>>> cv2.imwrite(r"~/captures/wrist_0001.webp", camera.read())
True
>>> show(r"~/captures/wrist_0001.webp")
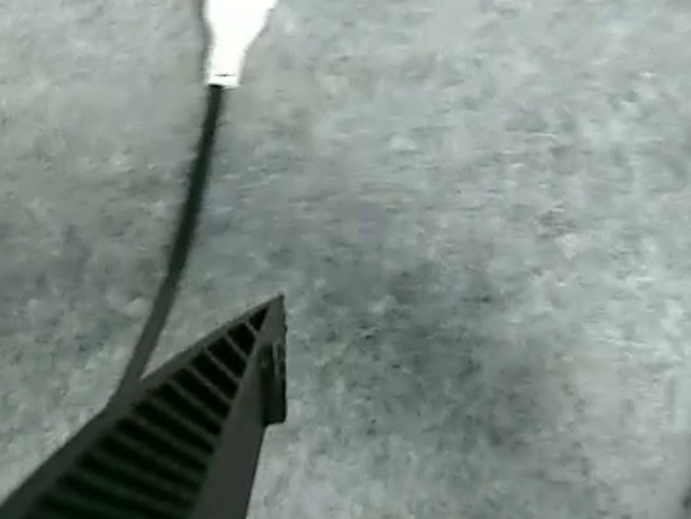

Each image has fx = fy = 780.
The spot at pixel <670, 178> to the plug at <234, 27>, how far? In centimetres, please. Approx. 15.6 cm.
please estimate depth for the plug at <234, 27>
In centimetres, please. Approx. 27.3 cm.
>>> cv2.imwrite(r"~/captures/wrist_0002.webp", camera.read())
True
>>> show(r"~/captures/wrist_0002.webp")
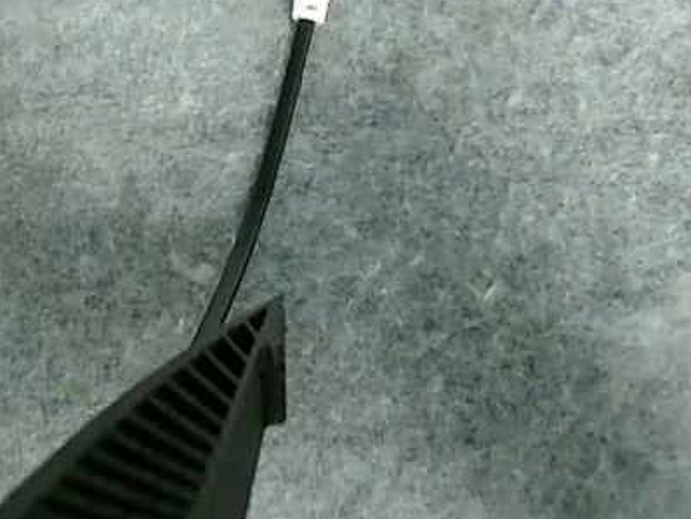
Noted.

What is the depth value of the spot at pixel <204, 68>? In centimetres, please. Approx. 23.5 cm.
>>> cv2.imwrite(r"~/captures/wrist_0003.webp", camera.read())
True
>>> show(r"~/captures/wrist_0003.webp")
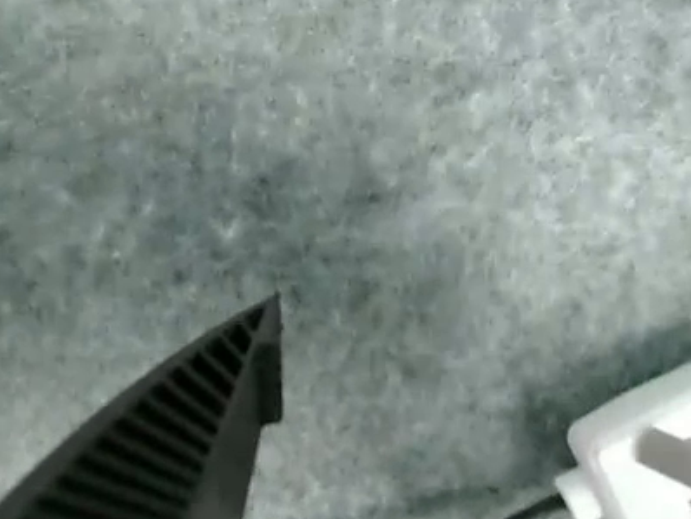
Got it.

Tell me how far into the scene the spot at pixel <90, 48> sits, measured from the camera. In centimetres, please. Approx. 18.6 cm.
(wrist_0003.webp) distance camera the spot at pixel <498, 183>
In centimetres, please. Approx. 18.4 cm.
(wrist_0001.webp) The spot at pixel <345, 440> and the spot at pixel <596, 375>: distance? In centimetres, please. Approx. 8.0 cm.
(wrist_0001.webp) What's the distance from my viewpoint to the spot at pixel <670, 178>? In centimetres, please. Approx. 25.8 cm.
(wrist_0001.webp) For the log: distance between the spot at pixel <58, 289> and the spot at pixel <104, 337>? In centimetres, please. Approx. 2.4 cm.
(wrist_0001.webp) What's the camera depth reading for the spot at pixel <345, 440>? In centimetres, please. Approx. 24.6 cm.
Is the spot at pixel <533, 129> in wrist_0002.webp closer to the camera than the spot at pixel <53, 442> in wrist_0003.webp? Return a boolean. False
